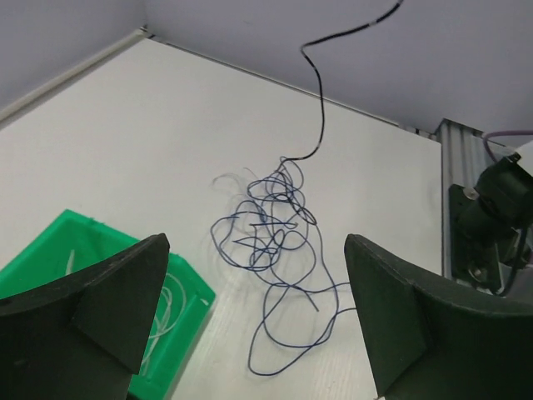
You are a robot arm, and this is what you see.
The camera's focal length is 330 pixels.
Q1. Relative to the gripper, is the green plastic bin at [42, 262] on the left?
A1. Yes.

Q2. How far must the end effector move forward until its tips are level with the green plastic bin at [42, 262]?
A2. About 75 mm.

